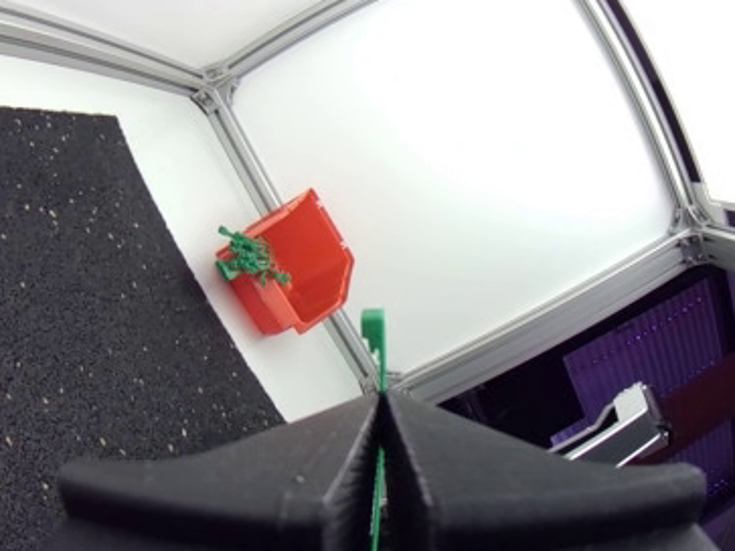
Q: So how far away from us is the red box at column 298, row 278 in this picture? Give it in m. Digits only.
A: 0.774
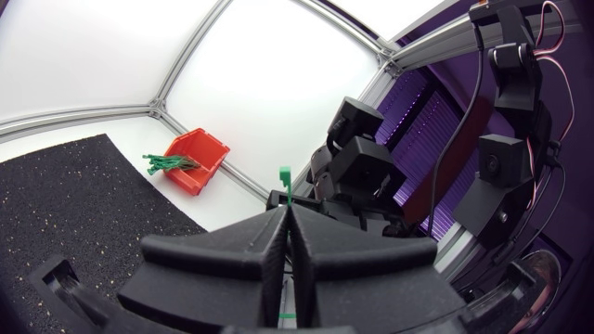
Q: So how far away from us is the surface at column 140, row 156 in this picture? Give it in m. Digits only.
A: 0.536
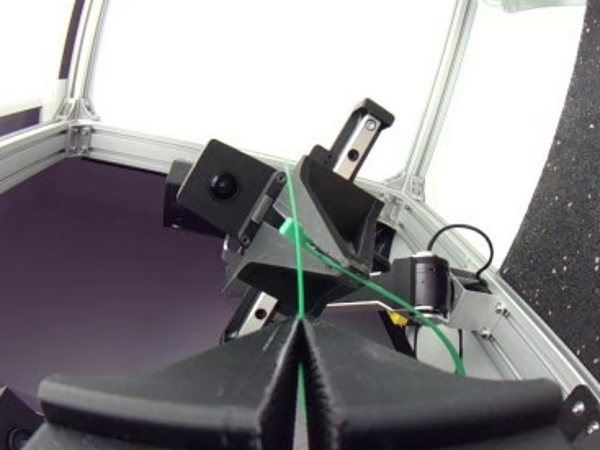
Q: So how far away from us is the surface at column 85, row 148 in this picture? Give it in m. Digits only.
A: 0.663
